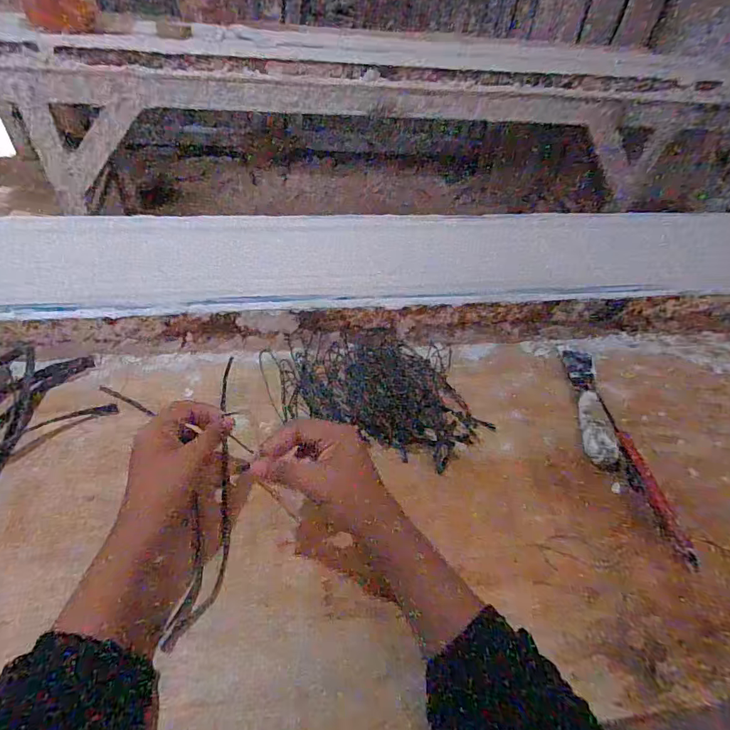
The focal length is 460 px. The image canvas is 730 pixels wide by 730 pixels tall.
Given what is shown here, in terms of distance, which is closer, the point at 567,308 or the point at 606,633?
the point at 606,633

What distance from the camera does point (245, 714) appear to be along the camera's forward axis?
1.147 feet

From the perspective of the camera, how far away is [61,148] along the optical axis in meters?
1.207

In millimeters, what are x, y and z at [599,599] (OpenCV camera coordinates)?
(202, 202, 436)

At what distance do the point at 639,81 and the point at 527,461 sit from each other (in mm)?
1426

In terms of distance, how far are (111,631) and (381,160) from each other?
1527 millimetres

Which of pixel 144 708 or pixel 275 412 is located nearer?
pixel 144 708

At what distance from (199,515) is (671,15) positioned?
1.755 metres

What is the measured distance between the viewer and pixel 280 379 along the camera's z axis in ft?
1.745

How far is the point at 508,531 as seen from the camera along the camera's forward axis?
46.4cm

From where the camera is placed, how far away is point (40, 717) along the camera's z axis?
0.982ft

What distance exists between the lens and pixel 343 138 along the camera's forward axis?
145.3cm

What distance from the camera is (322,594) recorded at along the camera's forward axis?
402mm

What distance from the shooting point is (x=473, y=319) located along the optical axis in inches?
24.42

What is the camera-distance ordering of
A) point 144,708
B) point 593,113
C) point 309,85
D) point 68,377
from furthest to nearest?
point 593,113, point 309,85, point 68,377, point 144,708

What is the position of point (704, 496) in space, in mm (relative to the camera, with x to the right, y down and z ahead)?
(359, 136, 532)

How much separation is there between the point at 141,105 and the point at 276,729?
142.8 centimetres

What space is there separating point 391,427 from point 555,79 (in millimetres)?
1389

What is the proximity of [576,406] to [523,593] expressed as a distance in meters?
0.226

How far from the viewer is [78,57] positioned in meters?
1.069

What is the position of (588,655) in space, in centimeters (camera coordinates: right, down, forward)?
(18.0, 23.5, 41.1)

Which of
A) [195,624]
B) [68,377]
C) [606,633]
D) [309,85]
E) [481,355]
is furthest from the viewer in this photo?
[309,85]

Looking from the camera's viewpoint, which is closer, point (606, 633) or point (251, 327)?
point (606, 633)
